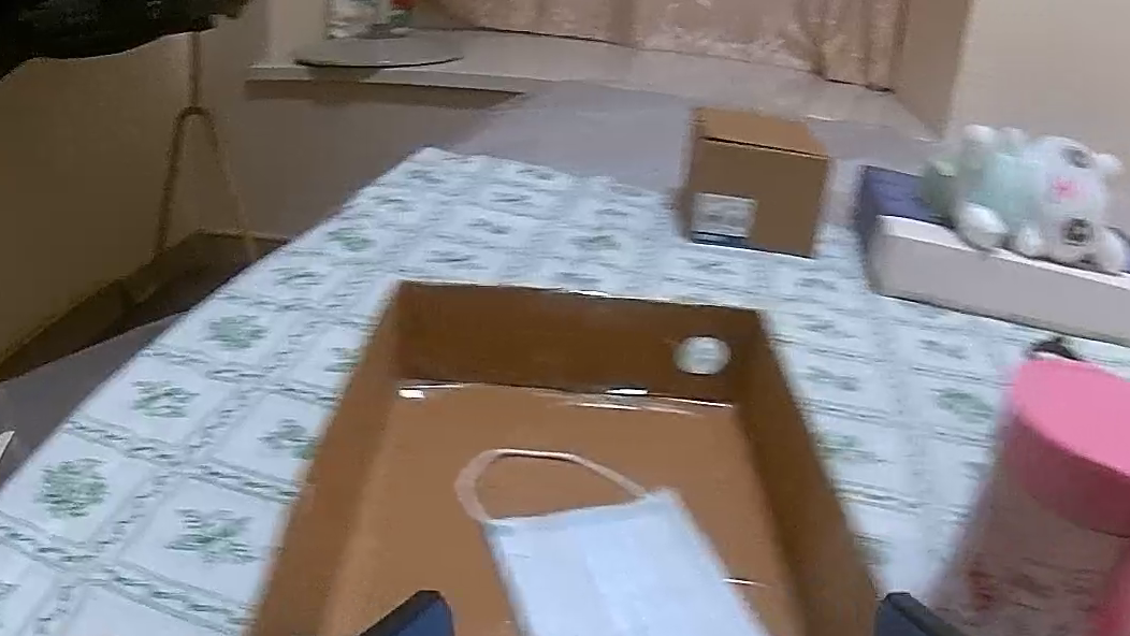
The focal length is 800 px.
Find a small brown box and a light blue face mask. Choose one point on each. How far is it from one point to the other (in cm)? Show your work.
Small brown box: pixel (755, 182), depth ≈ 72.5 cm
Light blue face mask: pixel (654, 621), depth ≈ 33.3 cm
Gap in the image plane ≈ 31.3 cm
Depth gap = 72.5 - 33.3 = 39.2 cm
Distance = √(gap in the image plane² + depth gap²) = √(31.3² + 39.2²) = 50.2 cm
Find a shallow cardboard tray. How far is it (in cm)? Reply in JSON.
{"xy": [363, 417], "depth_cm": 37.4}
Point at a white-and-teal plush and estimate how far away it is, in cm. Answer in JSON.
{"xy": [1029, 190], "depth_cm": 66.6}
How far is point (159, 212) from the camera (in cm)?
144.3
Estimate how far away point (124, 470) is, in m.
0.35
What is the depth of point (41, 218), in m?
1.10
